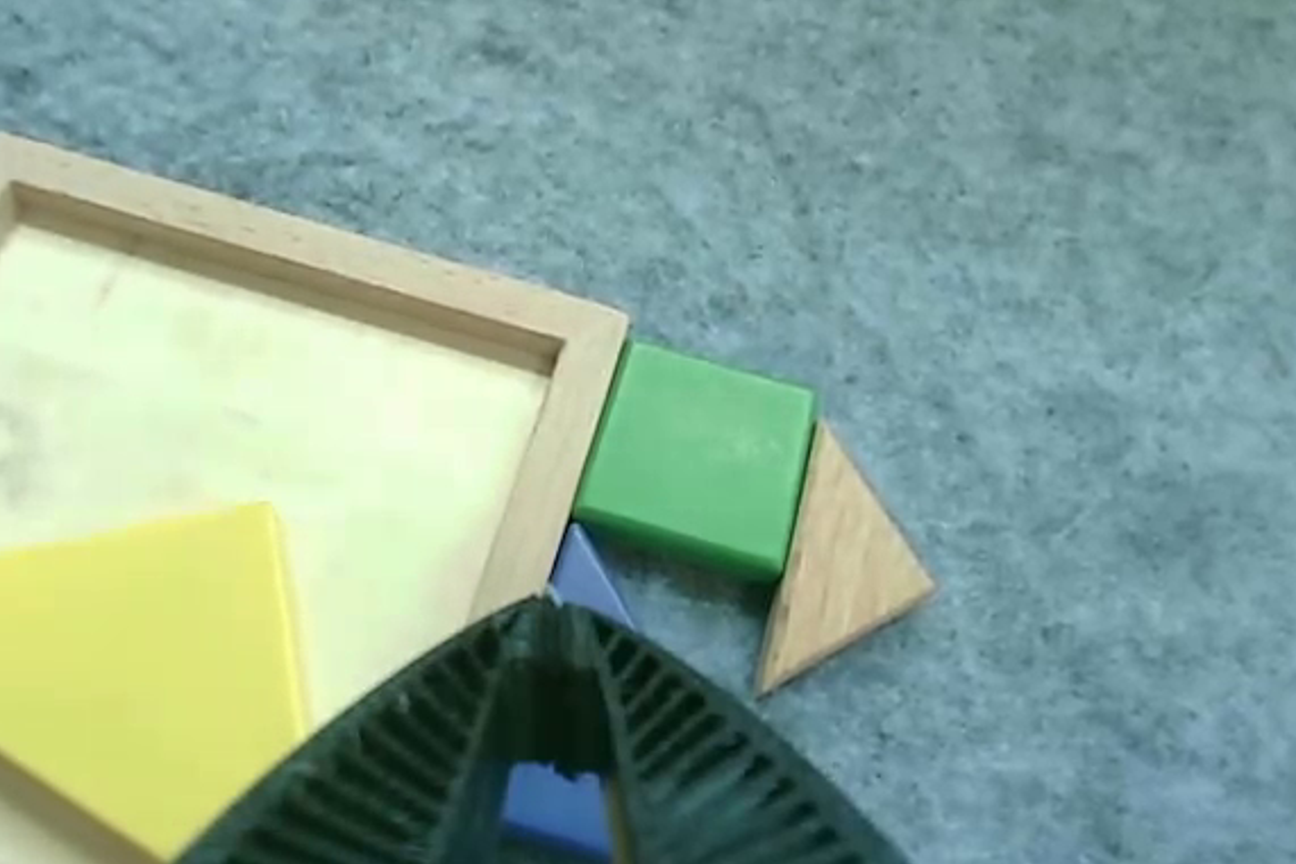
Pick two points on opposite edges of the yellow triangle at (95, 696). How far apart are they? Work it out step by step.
Actual span ≈ 4.5 cm
Edge pixels: (64, 544), (125, 837)
Span in the image = √((125 − 64)² + (837 − 544)²) = 299 px
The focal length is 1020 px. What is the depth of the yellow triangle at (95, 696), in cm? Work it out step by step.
Distance = focal length × actual span / span in the image = 1020 × 4.5 / 299 = 15.4 cm
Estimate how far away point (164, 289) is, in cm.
18.3
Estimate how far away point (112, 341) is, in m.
0.178
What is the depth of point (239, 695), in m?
0.149
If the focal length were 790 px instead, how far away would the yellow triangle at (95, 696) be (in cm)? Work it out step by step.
Distance = focal length × actual span / span in the image = 790 × 4.5 / 299 = 11.9 cm
